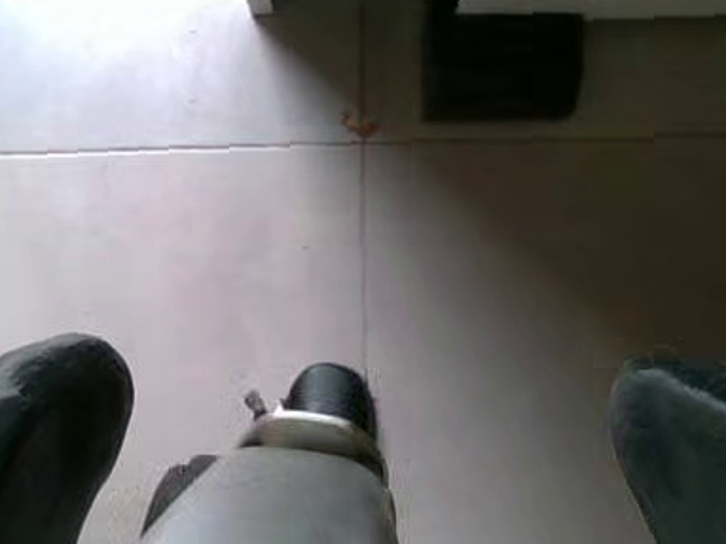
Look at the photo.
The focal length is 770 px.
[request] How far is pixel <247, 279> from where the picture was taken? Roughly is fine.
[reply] 24 in
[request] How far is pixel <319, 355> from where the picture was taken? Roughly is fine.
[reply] 24 in
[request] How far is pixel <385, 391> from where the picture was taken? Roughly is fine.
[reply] 24 in
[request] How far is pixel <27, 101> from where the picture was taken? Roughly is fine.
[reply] 24 in
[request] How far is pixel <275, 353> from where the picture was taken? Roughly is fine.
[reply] 24 in
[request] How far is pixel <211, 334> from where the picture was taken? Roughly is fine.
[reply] 24 in
